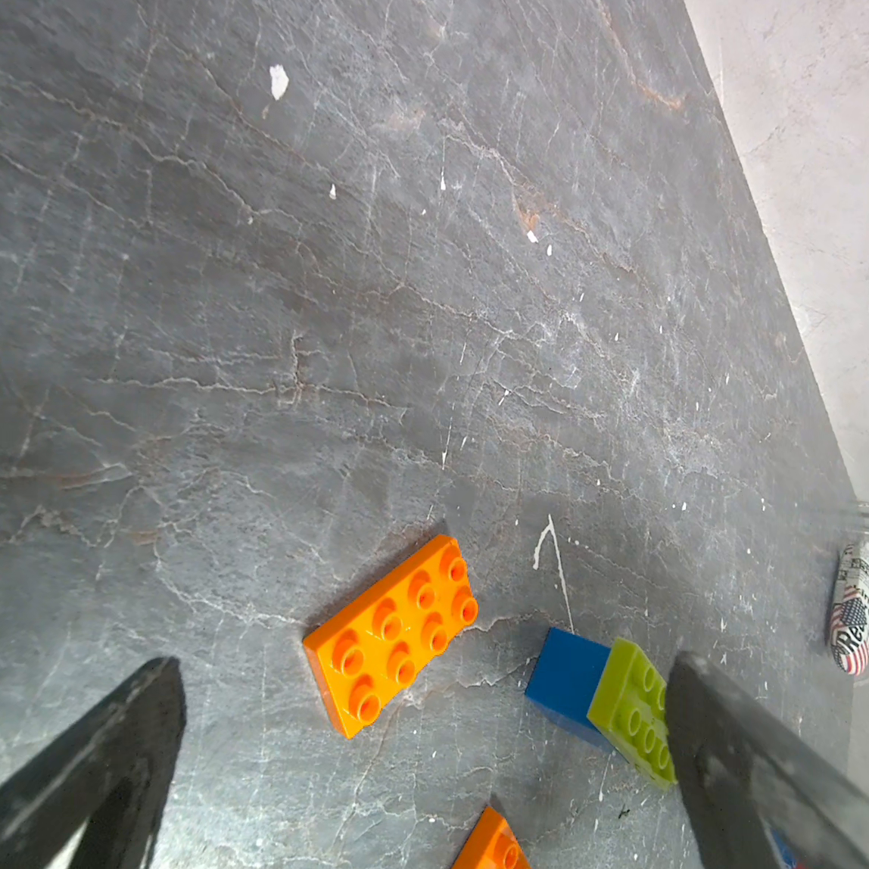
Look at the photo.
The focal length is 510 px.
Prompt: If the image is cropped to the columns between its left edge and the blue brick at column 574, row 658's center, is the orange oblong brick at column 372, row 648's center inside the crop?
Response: yes

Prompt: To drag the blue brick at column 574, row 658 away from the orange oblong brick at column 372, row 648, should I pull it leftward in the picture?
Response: no

